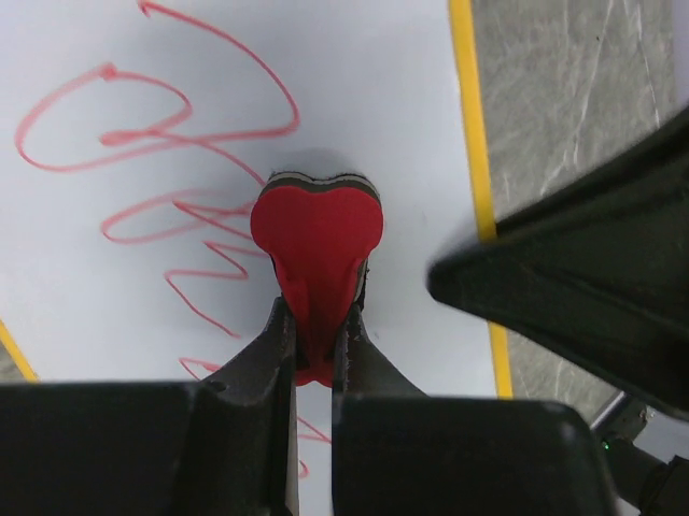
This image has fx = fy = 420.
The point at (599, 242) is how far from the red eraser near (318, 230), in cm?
around 7 cm
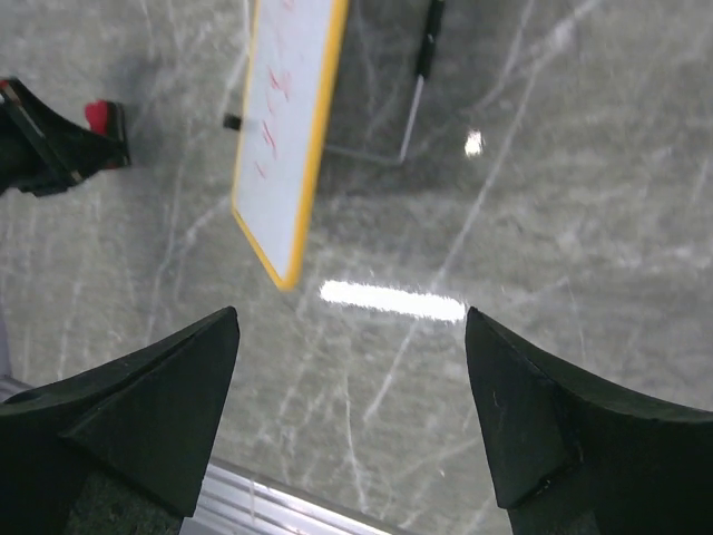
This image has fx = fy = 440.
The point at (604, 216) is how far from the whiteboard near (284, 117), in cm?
around 23 cm
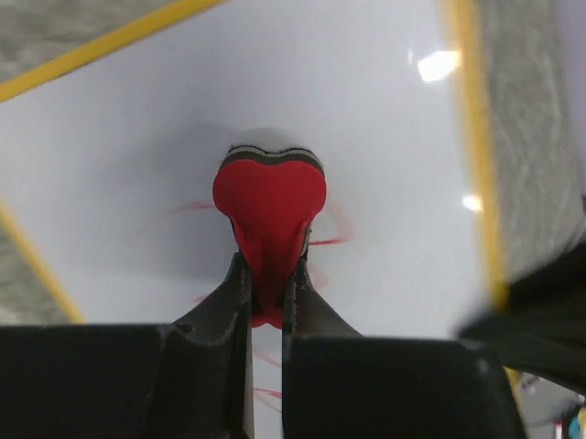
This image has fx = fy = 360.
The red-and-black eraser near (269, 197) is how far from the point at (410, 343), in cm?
around 9 cm
